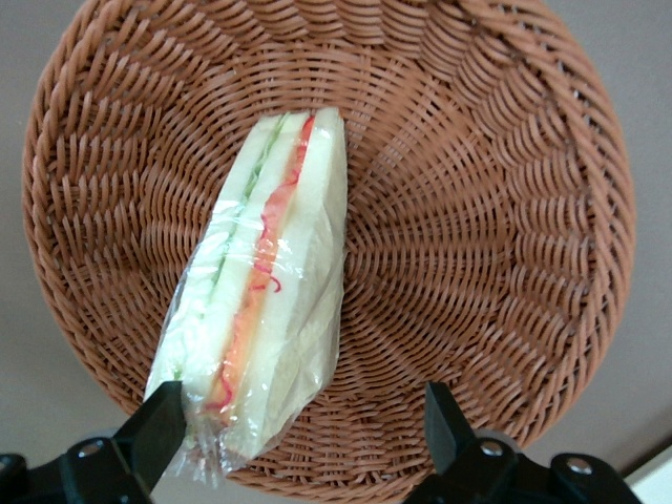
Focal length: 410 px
distance from camera to pixel (579, 419), in cm? Tell me briefly. -> 26.1 cm from the camera.
distance from camera to pixel (109, 411), in cm? Tell me briefly. -> 32.2 cm from the camera.
distance from camera to pixel (383, 319), in cm? Tell me briefly. -> 24.4 cm from the camera.
distance from camera to pixel (484, 481), in cm? Tell me briefly. -> 9.1 cm from the camera.
distance from camera to pixel (561, 88), in cm? Tell me briefly. -> 15.0 cm from the camera.
distance from camera to pixel (240, 25), in cm? Tell me briefly. -> 19.2 cm from the camera.
